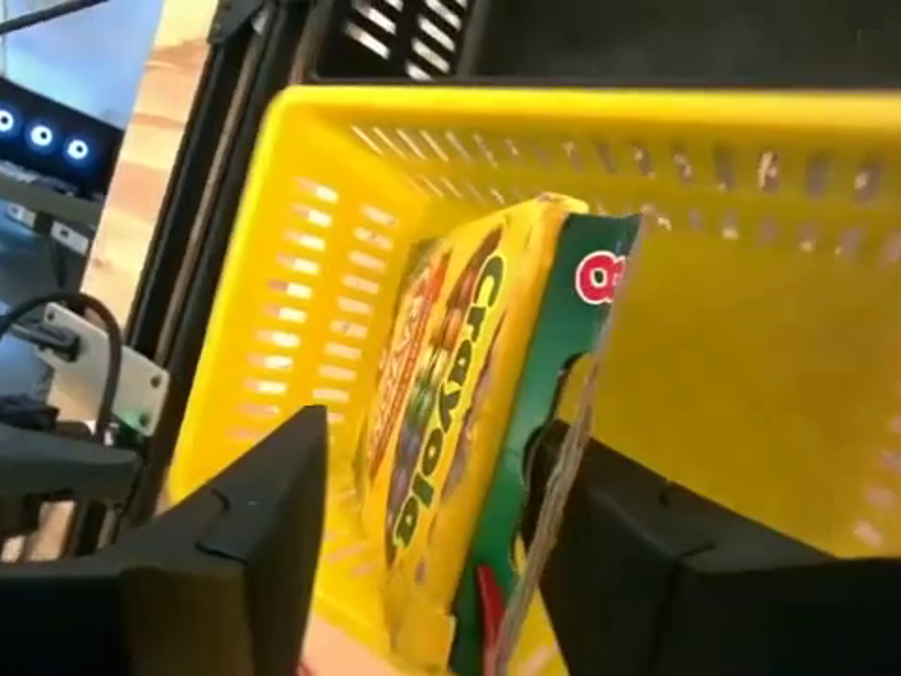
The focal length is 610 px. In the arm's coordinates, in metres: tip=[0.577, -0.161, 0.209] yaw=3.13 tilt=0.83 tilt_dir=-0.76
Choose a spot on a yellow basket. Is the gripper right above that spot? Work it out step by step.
Yellow basket: pixel (789, 368)
Where the gripper would land: (430, 439)
Gap right in the picture ≈ 0.050 m
Gap up in the picture ≈ 0.015 m
Picture right, in the arm's axes = (cos(yaw), sin(yaw)) = (cos(3.13), sin(3.13)) = (-1.000, 0.012)
Picture up, in the arm's axes = (-sin(yaw), cos(yaw)) = (-0.012, -1.000)
Move = gap right × picture right + gap up × picture up = 0.050 × (-1.000, 0.012) + 0.015 × (-0.012, -1.000) = (-0.050, -0.014) m
New position = tip + move = (0.577, -0.161) + (-0.050, -0.014) = (0.527, -0.175) m
Length of the move = √((-0.050)² + (-0.014)²) = 0.052 m
Lined up (within 0.02 m)? 0.052 ≥ 0.02, so no
